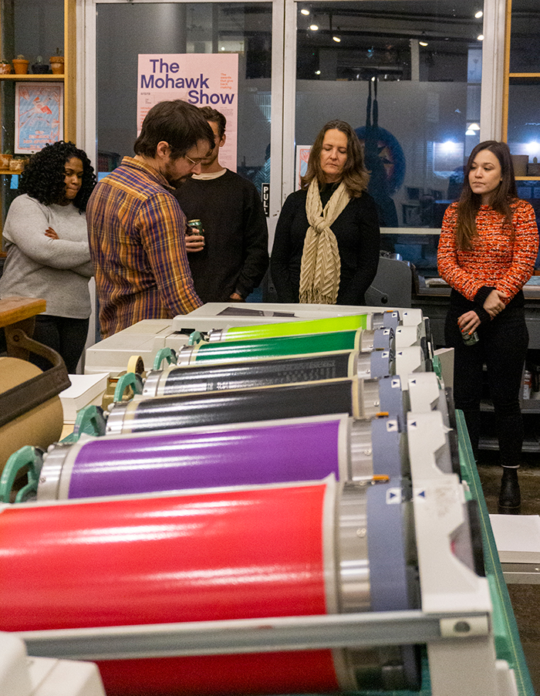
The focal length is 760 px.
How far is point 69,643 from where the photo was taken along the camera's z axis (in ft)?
1.85

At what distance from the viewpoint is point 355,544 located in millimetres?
570

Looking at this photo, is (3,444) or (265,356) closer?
(3,444)

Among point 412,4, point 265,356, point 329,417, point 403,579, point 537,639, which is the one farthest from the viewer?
point 412,4

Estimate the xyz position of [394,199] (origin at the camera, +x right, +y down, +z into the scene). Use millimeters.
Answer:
(690, -822, 4219)

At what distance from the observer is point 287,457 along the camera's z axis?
0.74 metres

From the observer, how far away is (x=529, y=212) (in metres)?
3.12

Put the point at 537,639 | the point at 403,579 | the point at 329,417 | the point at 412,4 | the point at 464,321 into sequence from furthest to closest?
the point at 412,4 → the point at 464,321 → the point at 537,639 → the point at 329,417 → the point at 403,579

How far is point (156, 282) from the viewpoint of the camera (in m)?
2.11

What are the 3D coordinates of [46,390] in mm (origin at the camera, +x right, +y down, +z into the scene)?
(-304, 58, 1037)

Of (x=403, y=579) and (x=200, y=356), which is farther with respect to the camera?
(x=200, y=356)

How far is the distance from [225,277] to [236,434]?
2546mm

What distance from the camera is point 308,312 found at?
6.75 ft

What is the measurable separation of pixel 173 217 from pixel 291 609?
1.55 metres

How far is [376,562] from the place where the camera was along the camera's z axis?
562 mm

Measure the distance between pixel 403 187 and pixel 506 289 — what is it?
134 cm

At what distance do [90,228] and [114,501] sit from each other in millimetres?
1603

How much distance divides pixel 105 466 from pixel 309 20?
3.94 metres

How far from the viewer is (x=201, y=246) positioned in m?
3.17

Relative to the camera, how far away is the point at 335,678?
58 cm

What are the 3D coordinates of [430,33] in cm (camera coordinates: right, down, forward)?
(87, -169, 410)

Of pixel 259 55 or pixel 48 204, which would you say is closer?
pixel 48 204

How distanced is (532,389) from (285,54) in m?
2.23
